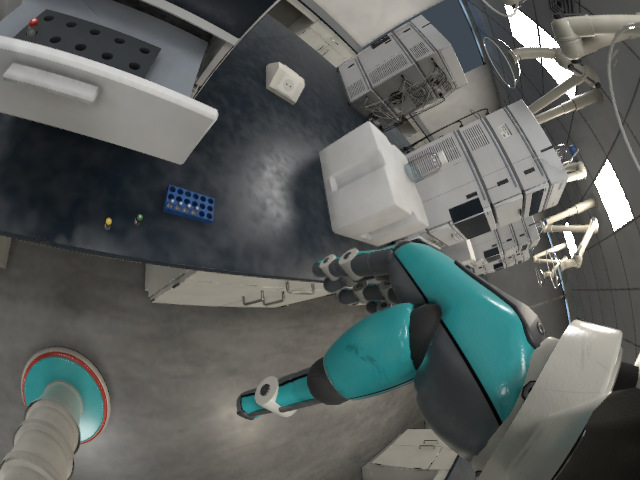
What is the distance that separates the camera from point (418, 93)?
1.476 metres

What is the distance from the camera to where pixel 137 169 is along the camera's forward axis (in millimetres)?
444

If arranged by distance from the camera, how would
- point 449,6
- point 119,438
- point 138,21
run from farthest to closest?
point 449,6, point 119,438, point 138,21

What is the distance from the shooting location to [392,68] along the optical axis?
1.345m

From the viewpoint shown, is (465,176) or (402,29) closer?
(465,176)

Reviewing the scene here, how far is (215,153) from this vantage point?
0.623 m

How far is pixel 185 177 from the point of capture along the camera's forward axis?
53.5cm

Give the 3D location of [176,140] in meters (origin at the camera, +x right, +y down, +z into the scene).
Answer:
(-0.172, -0.119, 0.266)

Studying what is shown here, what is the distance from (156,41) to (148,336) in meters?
1.163

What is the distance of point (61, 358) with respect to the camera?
0.532 m

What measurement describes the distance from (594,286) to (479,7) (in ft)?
14.397

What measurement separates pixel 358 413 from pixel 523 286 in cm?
531.9

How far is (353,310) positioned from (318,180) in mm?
1549

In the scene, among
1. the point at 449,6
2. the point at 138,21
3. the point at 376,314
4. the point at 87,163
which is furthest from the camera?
the point at 449,6

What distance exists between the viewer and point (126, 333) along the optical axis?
0.891m

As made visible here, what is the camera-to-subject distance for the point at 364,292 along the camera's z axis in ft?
0.430

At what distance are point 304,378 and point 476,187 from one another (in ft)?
3.962

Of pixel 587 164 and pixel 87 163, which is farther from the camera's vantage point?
pixel 587 164

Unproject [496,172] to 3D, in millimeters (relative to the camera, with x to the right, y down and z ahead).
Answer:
(782, -299, 950)

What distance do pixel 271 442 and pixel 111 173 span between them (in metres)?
1.546

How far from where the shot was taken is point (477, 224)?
1111 mm

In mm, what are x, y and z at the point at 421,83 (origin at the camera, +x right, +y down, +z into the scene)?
(655, -1010, 1392)

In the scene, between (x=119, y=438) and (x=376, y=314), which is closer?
(x=376, y=314)
